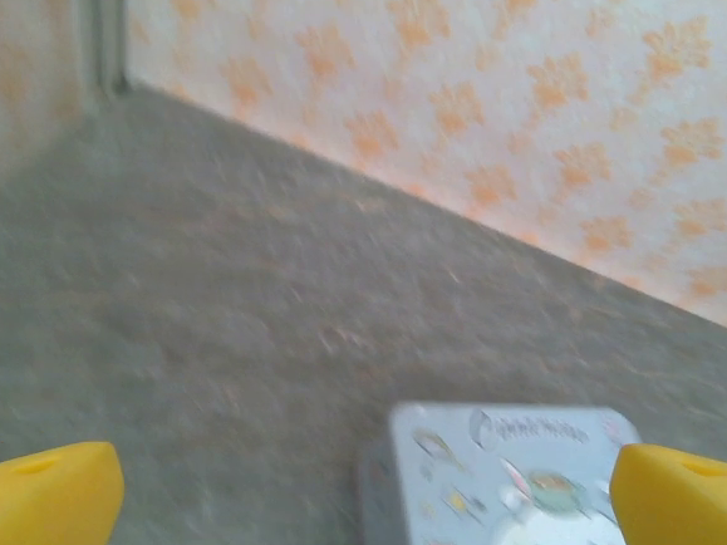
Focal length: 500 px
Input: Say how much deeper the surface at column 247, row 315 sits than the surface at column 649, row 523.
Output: 29.2 cm
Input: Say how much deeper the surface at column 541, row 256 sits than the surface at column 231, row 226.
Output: 12.6 cm
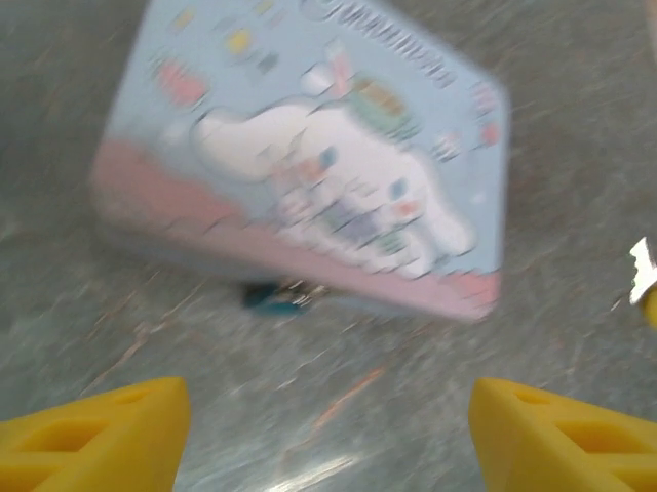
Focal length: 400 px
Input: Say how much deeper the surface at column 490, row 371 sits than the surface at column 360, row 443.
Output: 6.1 cm
